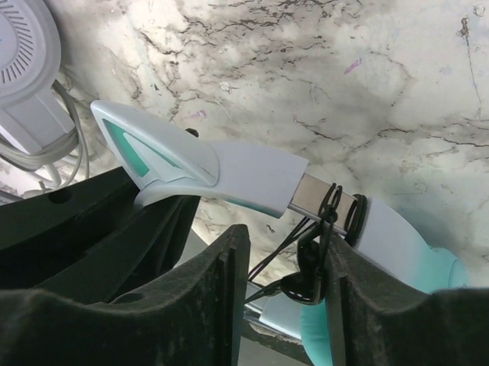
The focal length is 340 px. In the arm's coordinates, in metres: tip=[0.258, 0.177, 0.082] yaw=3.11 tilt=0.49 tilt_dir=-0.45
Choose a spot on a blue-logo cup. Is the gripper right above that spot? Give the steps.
Blue-logo cup: at (1, 47)
Where the gripper would land: (341, 150)
Error right in the image ≈ -0.205 m
Error up in the image ≈ 0.050 m
Image right, in the arm's axes = (cos(yaw), sin(yaw)) = (cos(3.11), sin(3.11)) = (-1.000, 0.032)
Image up, in the arm's axes = (-sin(yaw), cos(yaw)) = (-0.032, -1.000)
Move = error right × image right + error up × image up = -0.205 × (-1.000, 0.032) + 0.050 × (-0.032, -1.000) = (0.203, -0.057) m
Goal = tip + move = (0.258, 0.177) + (0.203, -0.057) = (0.461, 0.120) m
Length of the move = √(0.203² + (-0.057)²) = 0.211 m
Lined up (within 0.02 m)? 0.211 ≥ 0.02, so no
